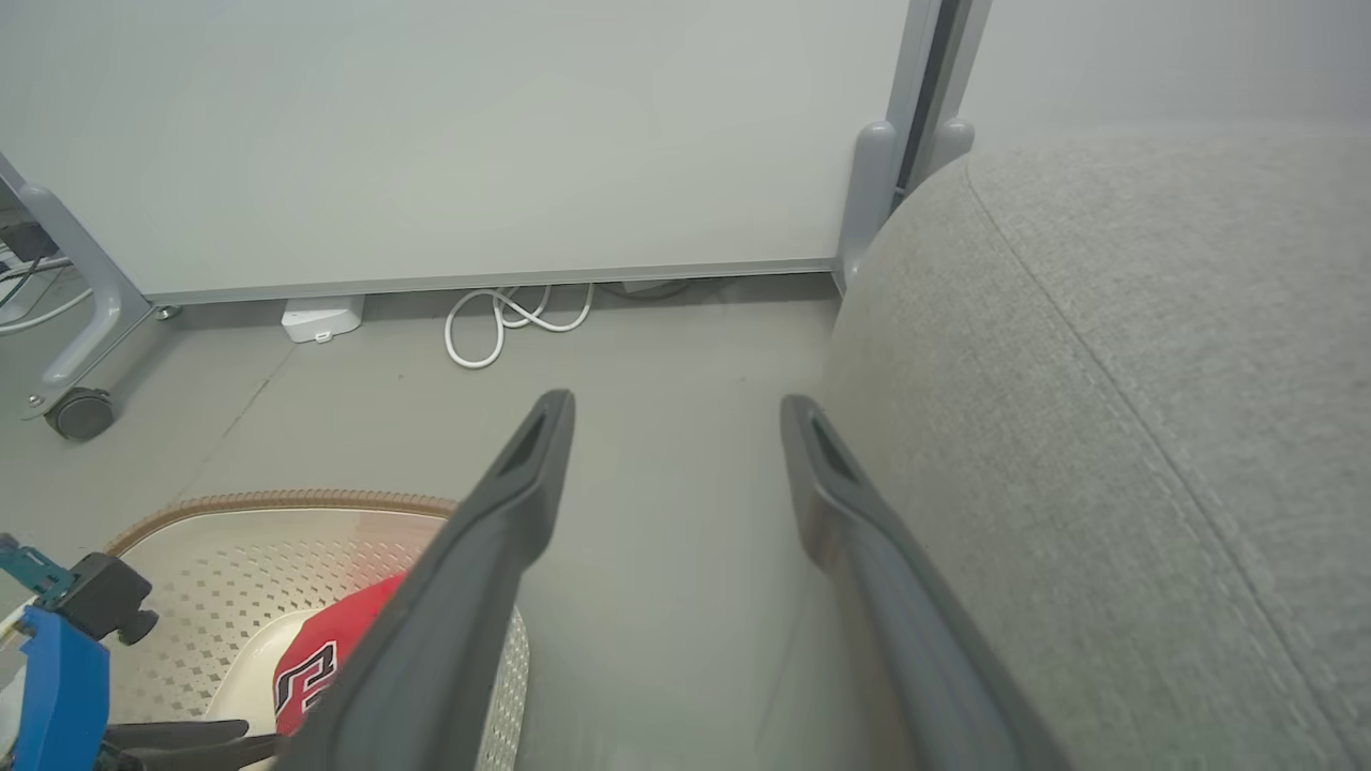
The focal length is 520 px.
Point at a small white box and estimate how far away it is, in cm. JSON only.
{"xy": [320, 317], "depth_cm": 69.5}
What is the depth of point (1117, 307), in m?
0.165
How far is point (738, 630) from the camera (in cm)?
43.0
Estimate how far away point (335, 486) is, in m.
0.541
